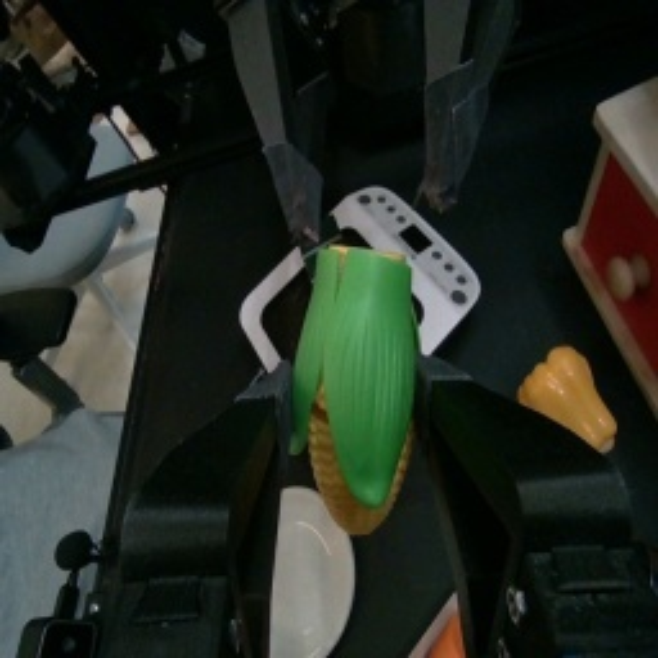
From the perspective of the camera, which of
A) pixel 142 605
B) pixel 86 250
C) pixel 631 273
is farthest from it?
pixel 86 250

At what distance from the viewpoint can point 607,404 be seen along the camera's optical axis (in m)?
0.30

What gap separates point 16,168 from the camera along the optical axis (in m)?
0.53

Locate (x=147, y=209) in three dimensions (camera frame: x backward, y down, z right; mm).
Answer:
(-1732, -380, -790)

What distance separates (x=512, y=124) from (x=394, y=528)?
34.5 centimetres

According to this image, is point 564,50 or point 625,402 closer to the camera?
point 625,402

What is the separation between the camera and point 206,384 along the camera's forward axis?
40.7cm

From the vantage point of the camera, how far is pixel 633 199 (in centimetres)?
26.4

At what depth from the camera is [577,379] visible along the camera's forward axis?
271 mm

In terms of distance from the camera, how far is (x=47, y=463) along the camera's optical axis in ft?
1.83

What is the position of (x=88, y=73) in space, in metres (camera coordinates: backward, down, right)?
(-0.660, -0.314, -0.400)

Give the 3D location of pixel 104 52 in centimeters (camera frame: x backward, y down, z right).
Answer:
(-63.2, -32.5, -35.9)

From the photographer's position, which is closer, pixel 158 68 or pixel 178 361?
pixel 178 361

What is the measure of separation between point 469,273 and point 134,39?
2.054 ft

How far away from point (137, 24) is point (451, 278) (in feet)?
2.01

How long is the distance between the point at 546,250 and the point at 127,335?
1.44 m

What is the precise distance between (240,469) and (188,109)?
2.127ft

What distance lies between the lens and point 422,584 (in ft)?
0.92

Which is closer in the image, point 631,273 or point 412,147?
point 631,273

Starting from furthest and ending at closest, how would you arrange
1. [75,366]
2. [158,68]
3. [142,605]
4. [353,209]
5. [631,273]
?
[75,366] → [158,68] → [353,209] → [631,273] → [142,605]

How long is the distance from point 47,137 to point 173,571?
2.099ft

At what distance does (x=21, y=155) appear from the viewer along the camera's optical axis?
52.5cm

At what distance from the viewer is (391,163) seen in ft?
1.52
